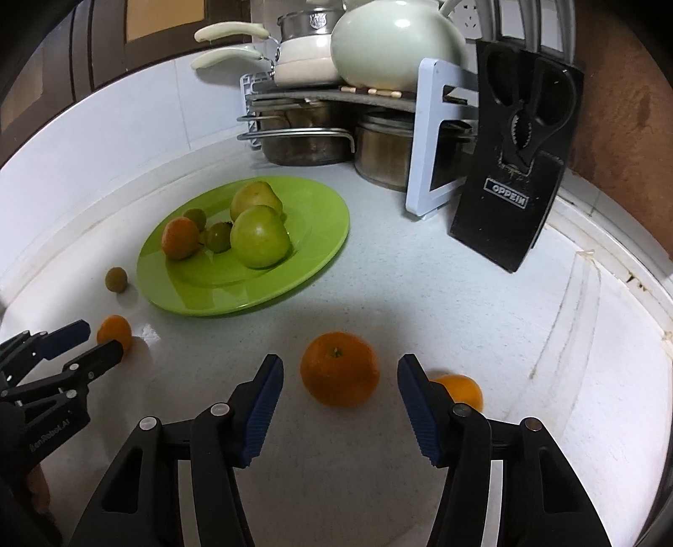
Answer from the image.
Which of these two is further from the camera: the surface at <214, 147>, the surface at <372, 468>? Answer in a sentence.
Answer: Between the surface at <372, 468> and the surface at <214, 147>, the one that lies farther from the camera is the surface at <214, 147>.
Distance between the surface at <386, 102> and the surface at <301, 254> please
Answer in a sentence.
Answer: A string stretched from the surface at <386, 102> to the surface at <301, 254> would measure 166 millimetres.
Can you tell if the surface at <386, 102> is closer to the camera than the surface at <380, 217>?
Answer: Yes
How far away from the viewer does the surface at <287, 76> sit? Answer in a sentence.
Answer: The camera is separated from the surface at <287, 76> by 285 millimetres.
distance from the surface at <287, 76> to the surface at <380, 217>? Answer in a sentence.
Answer: The vector from the surface at <287, 76> to the surface at <380, 217> has a length of 271 millimetres.
depth of the surface at <301, 254>
Answer in a sentence.
Answer: The distance from the camera to the surface at <301, 254> is 206 millimetres.
